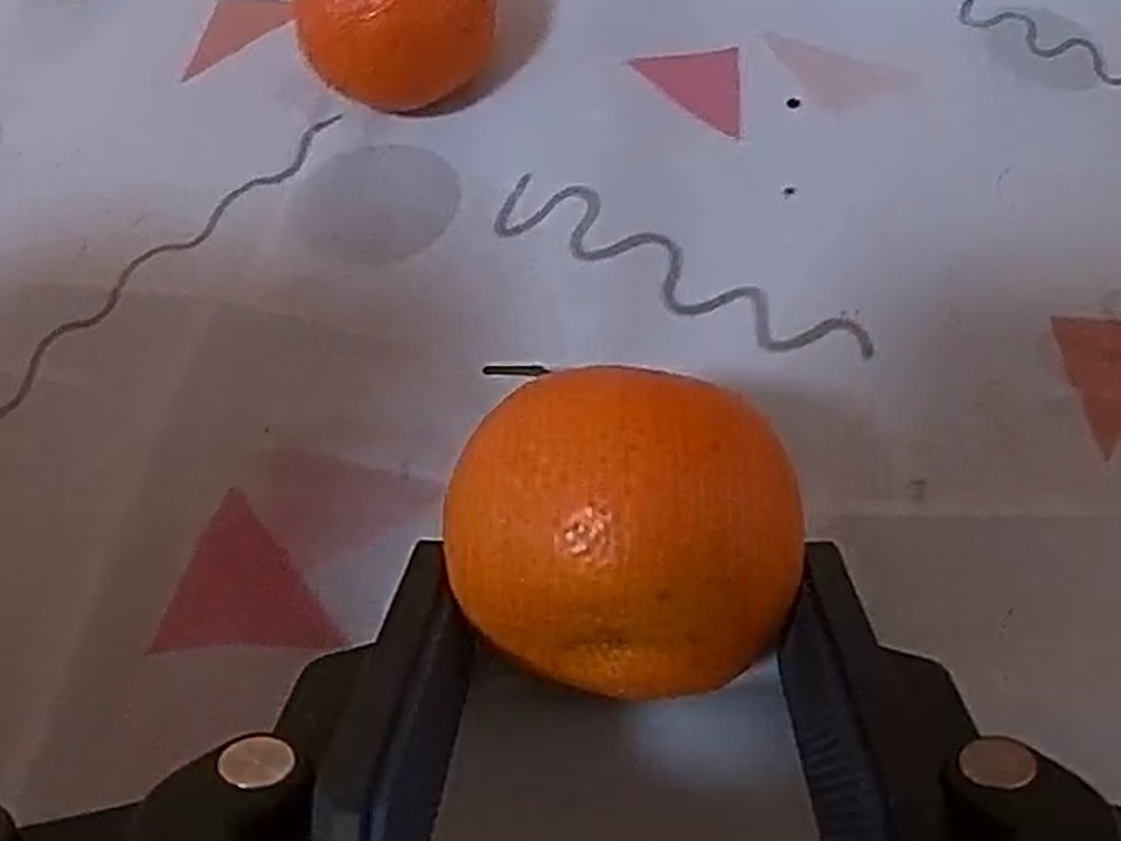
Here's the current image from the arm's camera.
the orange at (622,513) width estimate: 4.0cm
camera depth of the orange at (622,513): 10.2cm
